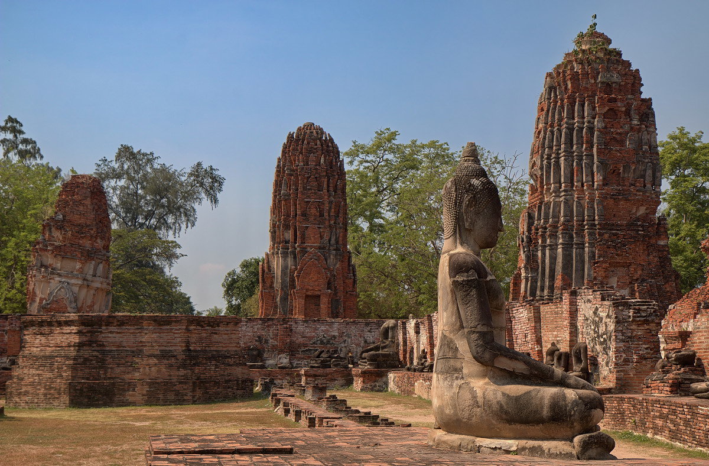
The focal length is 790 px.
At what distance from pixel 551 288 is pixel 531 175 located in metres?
4.32

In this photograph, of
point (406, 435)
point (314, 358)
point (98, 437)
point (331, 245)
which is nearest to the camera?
point (406, 435)

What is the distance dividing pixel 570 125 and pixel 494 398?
2319cm

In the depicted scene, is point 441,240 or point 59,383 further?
point 441,240

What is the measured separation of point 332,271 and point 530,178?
9.70m

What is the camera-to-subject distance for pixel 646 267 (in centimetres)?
2708

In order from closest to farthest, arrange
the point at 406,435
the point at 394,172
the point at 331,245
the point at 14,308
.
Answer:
1. the point at 406,435
2. the point at 14,308
3. the point at 331,245
4. the point at 394,172

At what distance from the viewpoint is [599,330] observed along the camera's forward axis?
14.3 metres

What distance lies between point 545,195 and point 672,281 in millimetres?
5235

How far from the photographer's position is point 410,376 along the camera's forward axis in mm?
19016

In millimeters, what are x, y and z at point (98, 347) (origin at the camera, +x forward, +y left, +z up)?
(16234, 5275, -2355)

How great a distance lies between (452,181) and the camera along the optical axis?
6793 millimetres

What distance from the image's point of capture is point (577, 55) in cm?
2819

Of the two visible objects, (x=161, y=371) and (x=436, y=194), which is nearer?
(x=161, y=371)

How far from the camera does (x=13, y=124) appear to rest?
45.5 meters

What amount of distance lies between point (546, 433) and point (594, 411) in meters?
0.37

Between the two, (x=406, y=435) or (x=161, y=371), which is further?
(x=161, y=371)

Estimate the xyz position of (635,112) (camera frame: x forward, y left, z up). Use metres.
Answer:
(27.78, -9.90, 4.26)

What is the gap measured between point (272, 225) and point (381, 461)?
31.4 m

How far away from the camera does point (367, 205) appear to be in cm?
4359

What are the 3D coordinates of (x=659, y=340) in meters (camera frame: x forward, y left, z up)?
(13.23, -5.12, -1.80)

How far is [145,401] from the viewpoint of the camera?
52.9 feet

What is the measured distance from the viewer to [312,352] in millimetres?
27438
